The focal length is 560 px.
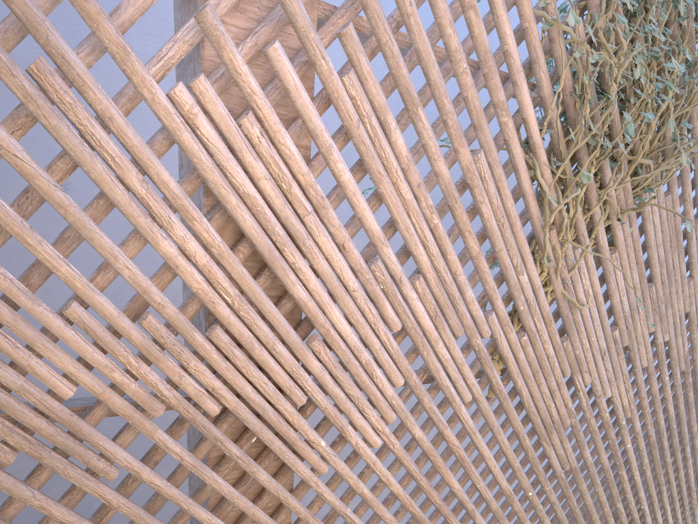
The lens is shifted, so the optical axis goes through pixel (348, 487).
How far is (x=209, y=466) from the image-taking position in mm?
1357

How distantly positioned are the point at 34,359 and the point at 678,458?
2.97m

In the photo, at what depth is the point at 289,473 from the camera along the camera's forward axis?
4.82 feet

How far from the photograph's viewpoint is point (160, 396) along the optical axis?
1131mm

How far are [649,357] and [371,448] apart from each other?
1.63 metres

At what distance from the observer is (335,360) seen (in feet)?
4.44

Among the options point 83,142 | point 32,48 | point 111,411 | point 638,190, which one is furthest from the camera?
point 32,48

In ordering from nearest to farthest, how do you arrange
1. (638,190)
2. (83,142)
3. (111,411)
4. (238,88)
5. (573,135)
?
(83,142) → (238,88) → (111,411) → (573,135) → (638,190)

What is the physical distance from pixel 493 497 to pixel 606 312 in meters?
0.77

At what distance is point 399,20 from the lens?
119 centimetres

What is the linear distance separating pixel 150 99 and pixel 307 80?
385mm

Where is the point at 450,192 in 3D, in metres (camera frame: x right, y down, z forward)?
(0.25, -0.72, 1.37)

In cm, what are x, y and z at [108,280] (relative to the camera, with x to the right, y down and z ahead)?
(-45, -39, 104)

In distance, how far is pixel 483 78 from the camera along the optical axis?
137 centimetres

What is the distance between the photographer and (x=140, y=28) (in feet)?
6.89

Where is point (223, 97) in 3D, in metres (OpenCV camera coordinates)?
(-0.24, -0.74, 1.07)

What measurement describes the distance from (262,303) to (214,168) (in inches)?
10.2

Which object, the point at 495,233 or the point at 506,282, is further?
the point at 506,282

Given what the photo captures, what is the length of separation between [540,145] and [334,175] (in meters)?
0.66

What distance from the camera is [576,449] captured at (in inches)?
92.2

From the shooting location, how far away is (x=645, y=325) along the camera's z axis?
218cm

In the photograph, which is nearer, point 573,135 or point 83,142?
point 83,142

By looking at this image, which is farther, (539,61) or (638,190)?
(638,190)
